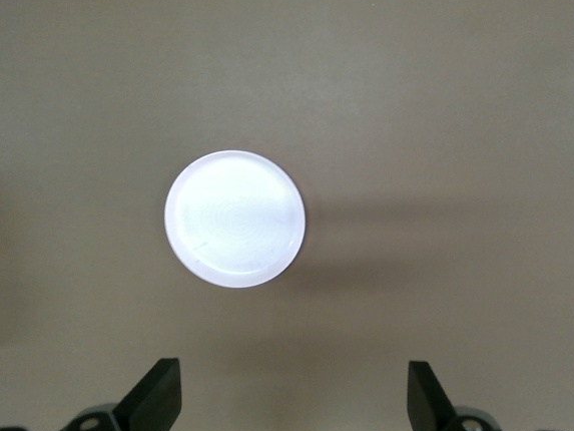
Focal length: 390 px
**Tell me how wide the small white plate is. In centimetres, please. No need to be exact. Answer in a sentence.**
I'd estimate 19 centimetres.

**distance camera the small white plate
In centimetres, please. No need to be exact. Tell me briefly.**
Somewhere near 53 centimetres.

